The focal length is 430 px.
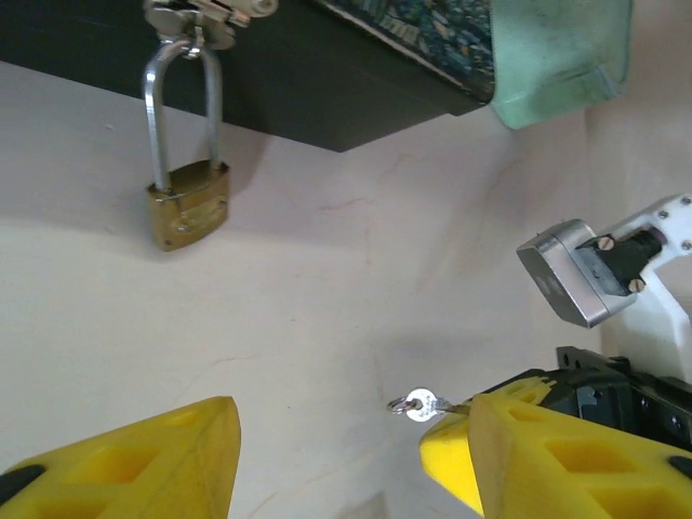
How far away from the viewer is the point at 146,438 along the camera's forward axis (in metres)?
0.07

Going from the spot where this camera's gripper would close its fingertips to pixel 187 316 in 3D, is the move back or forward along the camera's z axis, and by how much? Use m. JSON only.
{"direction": "forward", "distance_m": 0.071}

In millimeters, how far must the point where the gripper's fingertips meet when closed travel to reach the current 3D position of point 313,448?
123

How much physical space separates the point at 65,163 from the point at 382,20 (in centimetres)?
11.2

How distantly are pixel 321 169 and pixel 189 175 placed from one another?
88 mm

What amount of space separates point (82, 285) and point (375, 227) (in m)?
0.15

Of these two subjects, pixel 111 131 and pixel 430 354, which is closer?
pixel 111 131

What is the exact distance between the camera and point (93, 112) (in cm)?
14.7

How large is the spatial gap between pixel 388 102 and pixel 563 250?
9.2cm

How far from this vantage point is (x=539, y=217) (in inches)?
16.87

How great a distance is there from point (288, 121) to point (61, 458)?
0.15 meters

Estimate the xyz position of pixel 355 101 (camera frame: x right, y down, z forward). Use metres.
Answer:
(0.003, -0.062, 0.166)

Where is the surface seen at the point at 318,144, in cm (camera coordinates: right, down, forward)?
(-1.4, -5.8, 21.7)

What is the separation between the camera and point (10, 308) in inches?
4.96

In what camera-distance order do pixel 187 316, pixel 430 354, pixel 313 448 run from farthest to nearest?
pixel 430 354 > pixel 313 448 > pixel 187 316

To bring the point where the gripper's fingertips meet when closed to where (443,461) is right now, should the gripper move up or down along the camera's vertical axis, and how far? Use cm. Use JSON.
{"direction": "down", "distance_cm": 5.0}

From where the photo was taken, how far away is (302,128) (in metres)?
0.19

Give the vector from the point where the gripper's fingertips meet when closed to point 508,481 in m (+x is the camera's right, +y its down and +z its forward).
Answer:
(0.026, 0.003, -0.021)

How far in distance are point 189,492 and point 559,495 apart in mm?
55

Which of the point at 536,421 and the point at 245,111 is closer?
the point at 536,421

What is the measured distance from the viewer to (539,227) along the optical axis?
42.7 centimetres

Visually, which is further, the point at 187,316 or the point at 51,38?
the point at 187,316

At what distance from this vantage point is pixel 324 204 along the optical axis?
221mm

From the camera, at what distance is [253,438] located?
180 mm

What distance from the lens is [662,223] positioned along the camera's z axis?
16.1cm

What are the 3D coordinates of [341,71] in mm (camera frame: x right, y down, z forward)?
(-2, -62, 141)

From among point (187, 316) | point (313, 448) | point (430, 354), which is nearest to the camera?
point (187, 316)
